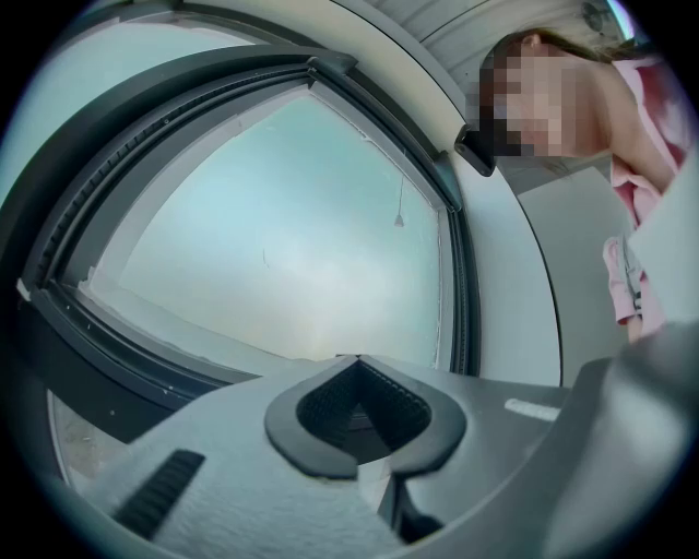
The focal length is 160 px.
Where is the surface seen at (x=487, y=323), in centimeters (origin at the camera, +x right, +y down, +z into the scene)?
(45.2, 16.0, 45.4)

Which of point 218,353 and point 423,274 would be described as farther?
point 423,274

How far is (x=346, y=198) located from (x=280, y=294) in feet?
0.85

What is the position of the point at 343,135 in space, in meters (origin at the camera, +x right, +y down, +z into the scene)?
(-0.028, -0.428, 0.414)

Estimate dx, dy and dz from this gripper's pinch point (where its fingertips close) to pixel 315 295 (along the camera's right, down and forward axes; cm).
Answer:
(-6.9, -2.2, 15.4)

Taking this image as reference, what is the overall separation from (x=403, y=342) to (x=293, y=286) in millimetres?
288

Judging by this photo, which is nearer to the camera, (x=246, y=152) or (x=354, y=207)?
(x=246, y=152)

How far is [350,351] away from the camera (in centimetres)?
27.9

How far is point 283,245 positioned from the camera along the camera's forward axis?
24.9cm

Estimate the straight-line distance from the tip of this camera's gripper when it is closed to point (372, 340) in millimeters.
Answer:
223

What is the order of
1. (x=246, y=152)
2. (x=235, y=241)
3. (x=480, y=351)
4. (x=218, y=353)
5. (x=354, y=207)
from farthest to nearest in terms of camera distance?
(x=480, y=351), (x=354, y=207), (x=246, y=152), (x=235, y=241), (x=218, y=353)

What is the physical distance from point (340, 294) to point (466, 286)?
0.47m

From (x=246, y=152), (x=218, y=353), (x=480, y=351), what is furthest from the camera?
(x=480, y=351)

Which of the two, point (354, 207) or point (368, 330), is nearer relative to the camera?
point (368, 330)

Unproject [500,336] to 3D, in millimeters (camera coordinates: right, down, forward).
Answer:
(470, 194, 405)

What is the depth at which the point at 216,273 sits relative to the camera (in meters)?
0.18

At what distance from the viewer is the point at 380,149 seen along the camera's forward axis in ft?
1.71

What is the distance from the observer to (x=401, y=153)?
1.655ft

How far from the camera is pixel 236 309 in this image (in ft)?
0.62

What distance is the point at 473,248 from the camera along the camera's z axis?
0.59 metres

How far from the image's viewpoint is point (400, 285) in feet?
1.34

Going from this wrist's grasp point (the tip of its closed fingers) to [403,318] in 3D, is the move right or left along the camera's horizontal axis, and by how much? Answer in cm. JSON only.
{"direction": "right", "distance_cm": 11.7}

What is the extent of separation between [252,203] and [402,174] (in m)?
0.58

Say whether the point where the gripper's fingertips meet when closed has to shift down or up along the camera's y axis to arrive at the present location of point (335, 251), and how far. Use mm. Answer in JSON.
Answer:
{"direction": "up", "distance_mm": 100}

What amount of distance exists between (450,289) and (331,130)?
2.086 ft

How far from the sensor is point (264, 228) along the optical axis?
9.26 inches

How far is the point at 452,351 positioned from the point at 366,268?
37.7 cm
